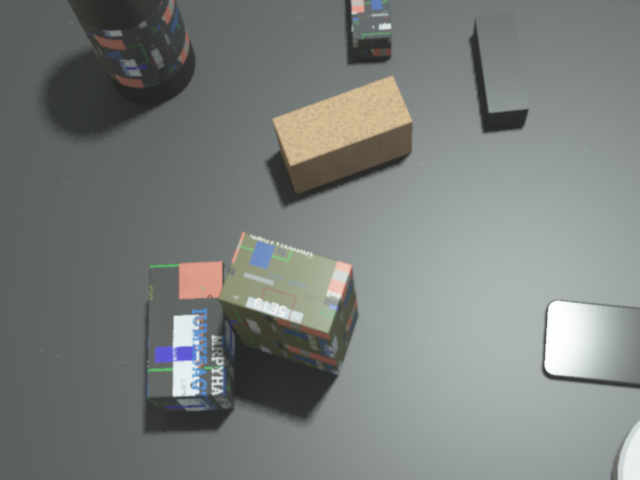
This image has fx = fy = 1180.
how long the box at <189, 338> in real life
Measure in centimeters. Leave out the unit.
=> 13.2
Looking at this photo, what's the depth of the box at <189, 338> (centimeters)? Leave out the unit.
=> 101.7
